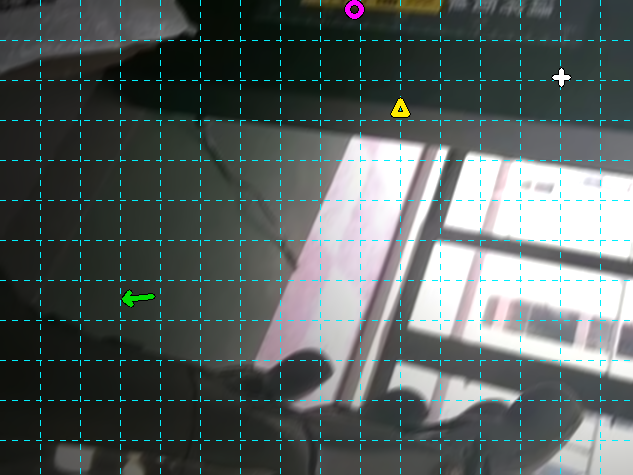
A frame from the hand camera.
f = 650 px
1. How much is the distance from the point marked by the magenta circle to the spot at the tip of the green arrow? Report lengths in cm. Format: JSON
{"value_cm": 29.6}
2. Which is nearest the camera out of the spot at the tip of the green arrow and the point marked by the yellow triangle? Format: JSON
{"value": "point marked by the yellow triangle"}
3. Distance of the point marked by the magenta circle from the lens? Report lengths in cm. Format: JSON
{"value_cm": 37.7}
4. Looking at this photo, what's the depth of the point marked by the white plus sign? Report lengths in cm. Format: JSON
{"value_cm": 30.7}
